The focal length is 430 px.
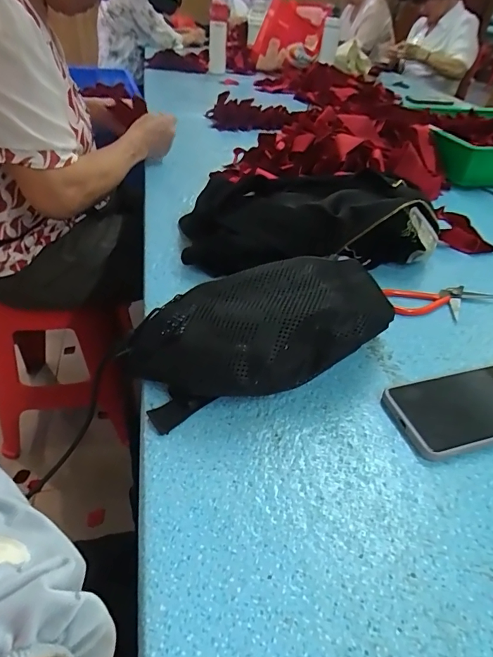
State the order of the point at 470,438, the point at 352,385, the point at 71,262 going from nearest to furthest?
the point at 470,438 < the point at 352,385 < the point at 71,262

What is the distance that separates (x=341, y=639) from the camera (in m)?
0.250

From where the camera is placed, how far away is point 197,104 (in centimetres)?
120.3

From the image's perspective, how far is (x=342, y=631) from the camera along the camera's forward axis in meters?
0.254

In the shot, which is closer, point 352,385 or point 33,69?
point 352,385

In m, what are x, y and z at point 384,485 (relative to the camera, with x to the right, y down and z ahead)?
(0.107, 0.122, 0.329)

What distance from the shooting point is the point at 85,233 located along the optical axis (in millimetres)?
762

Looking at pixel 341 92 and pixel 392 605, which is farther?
pixel 341 92

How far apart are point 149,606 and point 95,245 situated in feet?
2.113

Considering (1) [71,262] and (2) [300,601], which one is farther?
(1) [71,262]

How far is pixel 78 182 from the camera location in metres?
0.628

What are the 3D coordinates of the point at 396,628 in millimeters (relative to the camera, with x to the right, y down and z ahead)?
(90, 180, 256)

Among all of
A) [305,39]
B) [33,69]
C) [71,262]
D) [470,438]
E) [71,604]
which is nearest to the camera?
[71,604]

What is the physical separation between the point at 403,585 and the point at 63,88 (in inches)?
27.97

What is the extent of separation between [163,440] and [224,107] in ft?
3.414

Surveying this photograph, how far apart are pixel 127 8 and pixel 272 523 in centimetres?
227.3

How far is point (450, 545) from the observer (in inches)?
11.65

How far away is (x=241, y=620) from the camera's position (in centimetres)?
25.5

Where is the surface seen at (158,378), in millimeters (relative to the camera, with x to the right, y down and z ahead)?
(-79, 45, 381)

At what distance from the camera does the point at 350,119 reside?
82.8cm

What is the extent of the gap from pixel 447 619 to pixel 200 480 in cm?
18.2

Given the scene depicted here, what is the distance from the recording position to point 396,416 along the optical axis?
0.379 metres

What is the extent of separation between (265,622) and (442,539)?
13.6 centimetres
